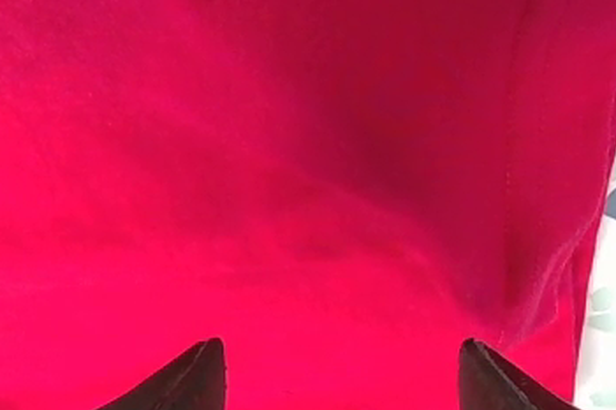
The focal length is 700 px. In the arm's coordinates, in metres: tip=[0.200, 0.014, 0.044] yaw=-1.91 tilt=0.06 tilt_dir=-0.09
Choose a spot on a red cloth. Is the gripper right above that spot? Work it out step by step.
Red cloth: pixel (108, 115)
Spot straight below the gripper: (343, 238)
Error right in the picture ≈ -0.051 m
Error up in the picture ≈ 0.036 m
Picture right, in the arm's axes = (cos(yaw), sin(yaw)) = (cos(-1.91), sin(-1.91)) = (-0.333, -0.943)
Picture up, in the arm's axes = (-sin(yaw), cos(yaw)) = (0.943, -0.333)
Move = error right · picture right + error up · picture up = -0.051 · (-0.333, -0.943) + 0.036 · (0.943, -0.333) = (0.051, 0.036) m
New position = tip + move = (0.200, 0.014) + (0.051, 0.036) = (0.251, 0.050) m
Length of the move = √(0.051² + 0.036²) = 0.062 m
Lined up (within 0.02 m)? 0.062 ≥ 0.02, so no
